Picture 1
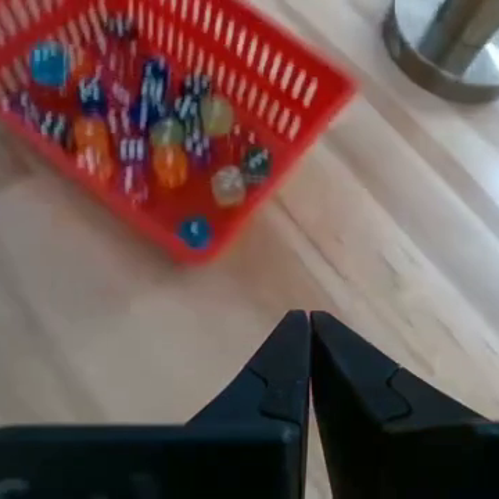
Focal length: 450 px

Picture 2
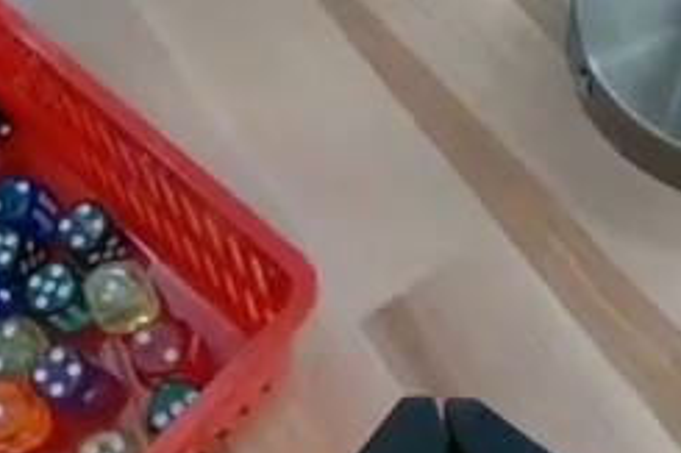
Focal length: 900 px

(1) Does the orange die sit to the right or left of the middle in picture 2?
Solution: Left
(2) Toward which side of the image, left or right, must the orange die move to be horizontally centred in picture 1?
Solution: Right
